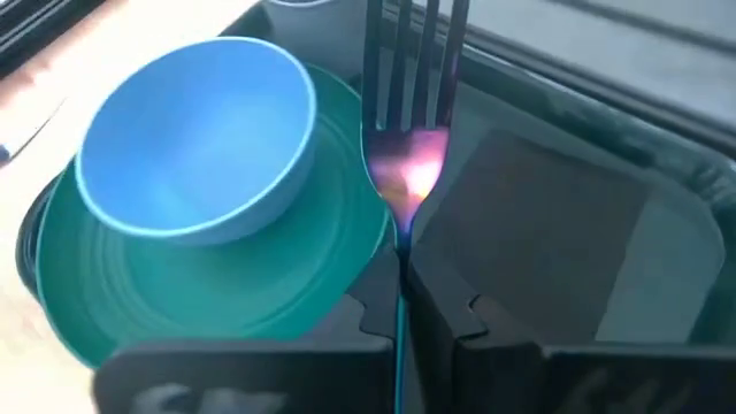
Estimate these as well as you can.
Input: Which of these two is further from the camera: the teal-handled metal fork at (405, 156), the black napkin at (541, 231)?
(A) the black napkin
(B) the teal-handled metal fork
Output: A
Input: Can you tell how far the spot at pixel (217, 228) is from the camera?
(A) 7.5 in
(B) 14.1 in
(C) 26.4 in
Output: A
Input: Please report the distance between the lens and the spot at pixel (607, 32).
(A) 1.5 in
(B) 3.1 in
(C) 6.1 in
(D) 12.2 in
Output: D
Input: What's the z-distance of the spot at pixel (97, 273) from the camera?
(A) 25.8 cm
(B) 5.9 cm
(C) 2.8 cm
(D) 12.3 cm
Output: A
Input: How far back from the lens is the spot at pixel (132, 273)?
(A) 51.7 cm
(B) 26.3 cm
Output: B
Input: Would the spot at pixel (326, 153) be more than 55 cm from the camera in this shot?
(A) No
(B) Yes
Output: A
